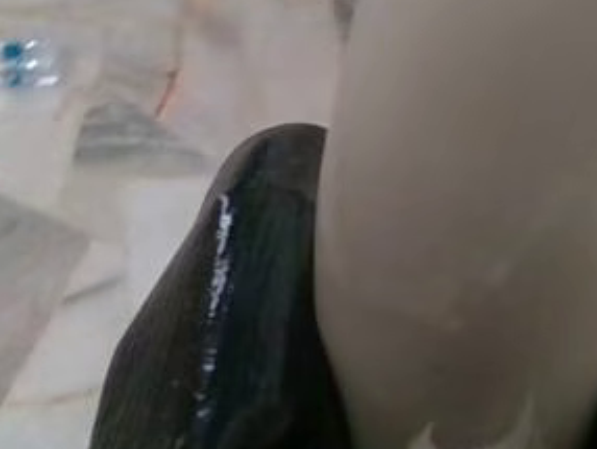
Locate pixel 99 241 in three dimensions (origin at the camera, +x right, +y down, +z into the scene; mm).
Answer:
(-208, 16, 885)

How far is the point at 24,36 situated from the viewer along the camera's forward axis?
1022 mm

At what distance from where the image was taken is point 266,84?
1021 millimetres

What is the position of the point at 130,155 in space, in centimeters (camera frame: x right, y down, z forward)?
(-18.9, -7.9, 94.4)

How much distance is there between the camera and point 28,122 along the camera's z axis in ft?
3.124

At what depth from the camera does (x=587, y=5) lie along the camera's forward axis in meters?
0.069

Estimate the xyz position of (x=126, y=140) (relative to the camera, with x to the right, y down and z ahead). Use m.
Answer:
(-0.196, -0.097, 0.953)

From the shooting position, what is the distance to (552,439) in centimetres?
6.4

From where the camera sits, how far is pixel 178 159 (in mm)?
947

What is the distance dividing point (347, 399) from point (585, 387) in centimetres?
1.7

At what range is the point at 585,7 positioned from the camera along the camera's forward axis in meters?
0.069

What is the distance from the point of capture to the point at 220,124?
3.214ft

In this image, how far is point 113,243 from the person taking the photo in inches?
34.84

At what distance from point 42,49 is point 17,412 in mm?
450
